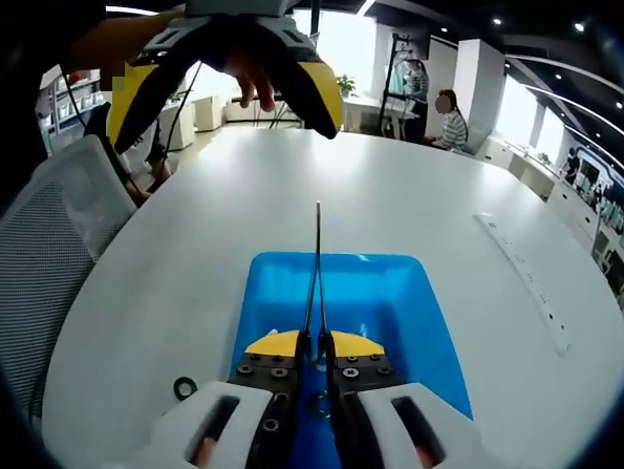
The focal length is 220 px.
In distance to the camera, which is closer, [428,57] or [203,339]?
[203,339]

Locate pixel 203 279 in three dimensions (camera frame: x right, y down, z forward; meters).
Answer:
(-0.102, 0.043, 0.189)

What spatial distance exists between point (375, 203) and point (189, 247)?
10.19 inches

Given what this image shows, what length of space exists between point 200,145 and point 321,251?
3348mm

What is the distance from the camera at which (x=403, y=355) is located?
0.138 metres

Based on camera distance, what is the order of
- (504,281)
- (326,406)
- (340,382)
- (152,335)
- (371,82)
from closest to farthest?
(340,382), (326,406), (152,335), (504,281), (371,82)

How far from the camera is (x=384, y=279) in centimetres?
16.3

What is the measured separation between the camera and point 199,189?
0.320 meters

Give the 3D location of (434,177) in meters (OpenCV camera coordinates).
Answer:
(0.276, -0.128, 0.433)

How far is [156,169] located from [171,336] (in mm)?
870

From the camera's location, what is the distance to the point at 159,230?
0.238 metres

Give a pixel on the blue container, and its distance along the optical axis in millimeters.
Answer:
(393,313), 166 millimeters

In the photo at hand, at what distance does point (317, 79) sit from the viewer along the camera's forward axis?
96 mm

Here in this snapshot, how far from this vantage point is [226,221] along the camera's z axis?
10.23 inches

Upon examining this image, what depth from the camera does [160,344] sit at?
0.131 metres

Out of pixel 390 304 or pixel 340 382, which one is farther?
pixel 390 304

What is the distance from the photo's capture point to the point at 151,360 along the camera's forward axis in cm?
11.8

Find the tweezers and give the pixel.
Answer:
(317, 271)

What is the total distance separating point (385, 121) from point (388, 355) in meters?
2.330
